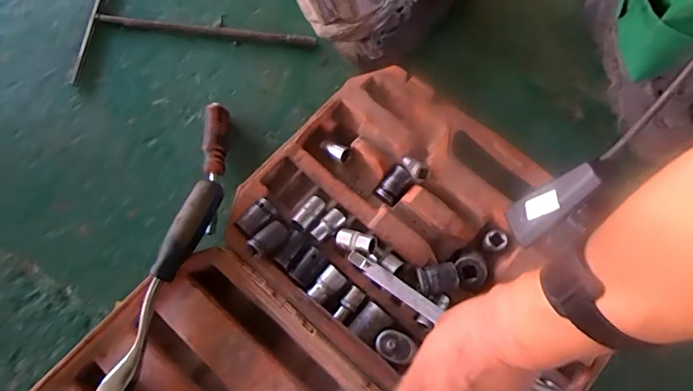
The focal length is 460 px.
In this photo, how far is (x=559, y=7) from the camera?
25.39 inches

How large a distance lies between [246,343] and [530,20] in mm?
556

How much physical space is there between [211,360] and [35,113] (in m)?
0.37

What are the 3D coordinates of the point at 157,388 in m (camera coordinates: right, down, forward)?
(-0.181, 0.184, 0.440)

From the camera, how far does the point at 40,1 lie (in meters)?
0.61

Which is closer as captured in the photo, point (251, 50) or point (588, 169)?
point (588, 169)

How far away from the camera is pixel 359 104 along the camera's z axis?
1.733 ft

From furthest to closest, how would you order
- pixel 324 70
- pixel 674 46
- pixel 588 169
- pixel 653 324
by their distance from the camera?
pixel 324 70 → pixel 674 46 → pixel 588 169 → pixel 653 324

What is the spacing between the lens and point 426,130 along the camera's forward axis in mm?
520

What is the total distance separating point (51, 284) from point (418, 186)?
16.35 inches

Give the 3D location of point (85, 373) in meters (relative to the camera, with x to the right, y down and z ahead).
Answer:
(-0.254, 0.173, 0.448)

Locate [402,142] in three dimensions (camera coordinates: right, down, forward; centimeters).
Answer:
(6.3, -5.9, 51.4)

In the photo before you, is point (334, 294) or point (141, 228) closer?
point (334, 294)

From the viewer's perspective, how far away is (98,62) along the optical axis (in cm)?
58.4

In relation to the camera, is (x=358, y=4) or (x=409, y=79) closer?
(x=358, y=4)

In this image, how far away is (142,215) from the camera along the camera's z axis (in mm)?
536

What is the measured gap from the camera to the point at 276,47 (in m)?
0.61

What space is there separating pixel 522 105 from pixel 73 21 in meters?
0.59

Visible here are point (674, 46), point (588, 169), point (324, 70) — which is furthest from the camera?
point (324, 70)

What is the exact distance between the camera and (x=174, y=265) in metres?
0.45

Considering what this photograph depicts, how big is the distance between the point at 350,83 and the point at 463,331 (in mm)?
311

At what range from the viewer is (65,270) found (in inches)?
20.00

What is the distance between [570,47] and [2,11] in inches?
29.71
